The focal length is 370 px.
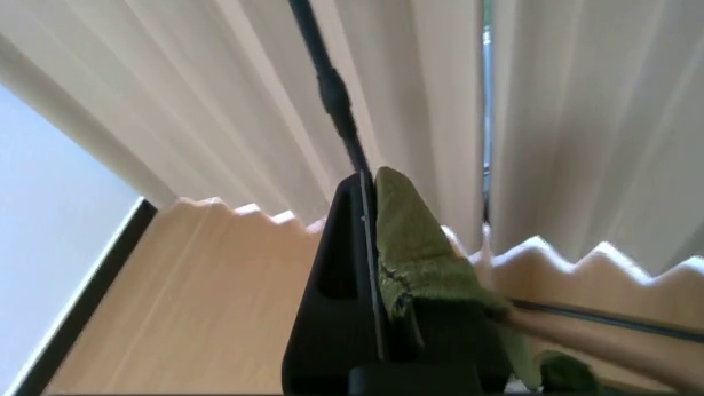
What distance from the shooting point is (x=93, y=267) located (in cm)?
142.0

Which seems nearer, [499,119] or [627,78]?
[627,78]

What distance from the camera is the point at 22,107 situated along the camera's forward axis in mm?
1131

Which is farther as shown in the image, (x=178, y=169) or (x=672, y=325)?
(x=178, y=169)

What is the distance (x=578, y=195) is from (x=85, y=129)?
141.9 cm

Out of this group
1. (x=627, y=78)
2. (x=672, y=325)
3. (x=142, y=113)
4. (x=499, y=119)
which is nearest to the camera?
(x=627, y=78)

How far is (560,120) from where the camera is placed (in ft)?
2.237

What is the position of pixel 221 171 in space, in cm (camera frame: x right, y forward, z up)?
(-43.3, 123.3, 9.1)

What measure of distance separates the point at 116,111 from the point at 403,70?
35.21 inches

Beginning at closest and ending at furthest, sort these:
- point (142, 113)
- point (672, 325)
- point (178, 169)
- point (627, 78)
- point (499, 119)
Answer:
point (627, 78), point (499, 119), point (672, 325), point (142, 113), point (178, 169)

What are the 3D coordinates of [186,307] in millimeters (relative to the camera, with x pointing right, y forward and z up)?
(-594, 1322, -389)

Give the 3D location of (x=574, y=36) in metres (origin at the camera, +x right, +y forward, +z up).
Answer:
(0.324, 0.556, 0.238)

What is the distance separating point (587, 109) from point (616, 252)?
541 millimetres

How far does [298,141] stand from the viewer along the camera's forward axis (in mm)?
1003

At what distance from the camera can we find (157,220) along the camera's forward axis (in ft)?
5.269

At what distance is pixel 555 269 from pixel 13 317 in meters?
1.723

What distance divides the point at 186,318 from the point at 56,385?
1.769 ft

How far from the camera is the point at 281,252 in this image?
4.361 ft

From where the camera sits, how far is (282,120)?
0.950 m

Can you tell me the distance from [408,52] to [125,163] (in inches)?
45.62

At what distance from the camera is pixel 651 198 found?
75.9 centimetres

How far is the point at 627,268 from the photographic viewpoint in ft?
3.207

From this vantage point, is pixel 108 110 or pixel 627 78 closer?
pixel 627 78
